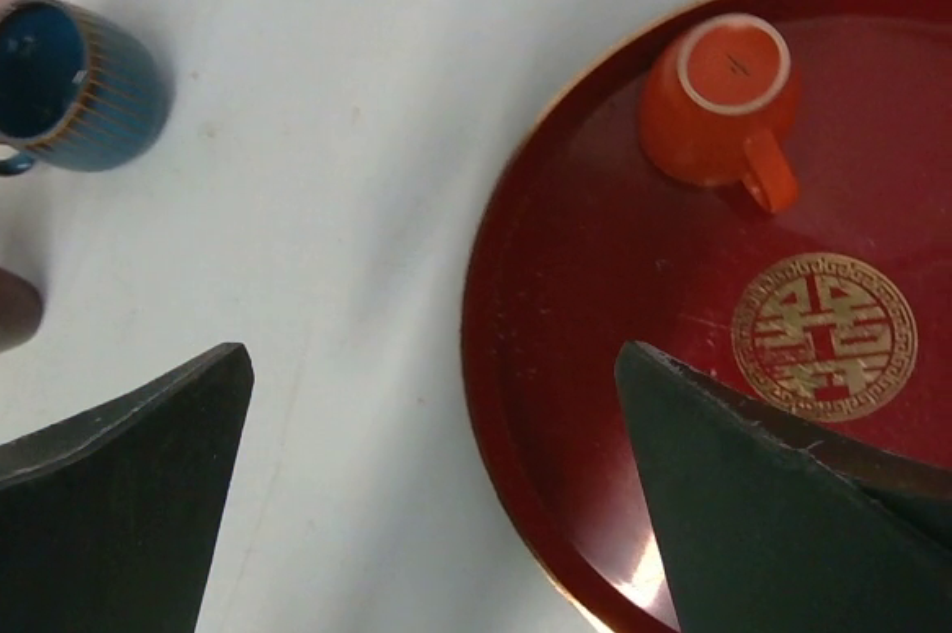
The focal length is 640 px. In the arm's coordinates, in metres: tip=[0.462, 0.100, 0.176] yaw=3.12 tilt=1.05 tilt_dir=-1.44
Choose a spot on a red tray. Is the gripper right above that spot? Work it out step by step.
Red tray: pixel (591, 379)
Going straight down, the gripper lands at: (518, 365)
Gap right in the image ~ 0.033 m
Gap up in the image ~ -0.006 m
Image right, in the arm's axes = (cos(yaw), sin(yaw)) = (cos(3.12), sin(3.12)) = (-1.000, 0.022)
Image up, in the arm's axes = (-sin(yaw), cos(yaw)) = (-0.022, -1.000)
Move = gap right * image right + gap up * image up = 0.033 * (-1.000, 0.022) + (-0.006) * (-0.022, -1.000) = (-0.033, 0.007) m
Target = tip + move = (0.462, 0.100) + (-0.033, 0.007) = (0.429, 0.107) m
Length of the move = sqrt((-0.033)**2 + 0.007**2) = 0.034 m
Lined up (within 0.02 m)? 0.034 >= 0.02, so no
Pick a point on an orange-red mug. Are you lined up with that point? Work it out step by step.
Orange-red mug: pixel (717, 95)
Going straight down, the gripper lands at: (518, 365)
Gap right in the image ~ 0.083 m
Gap up in the image ~ 0.099 m
Image right, in the arm's axes = (cos(yaw), sin(yaw)) = (cos(3.12), sin(3.12)) = (-1.000, 0.022)
Image up, in the arm's axes = (-sin(yaw), cos(yaw)) = (-0.022, -1.000)
Move = gap right * image right + gap up * image up = 0.083 * (-1.000, 0.022) + 0.099 * (-0.022, -1.000) = (-0.085, -0.097) m
Target = tip + move = (0.462, 0.100) + (-0.085, -0.097) = (0.377, 0.003) m
Length of the move = sqrt((-0.085)**2 + (-0.097)**2) = 0.129 m
Lined up (within 0.02 m)? 0.129 >= 0.02, so no
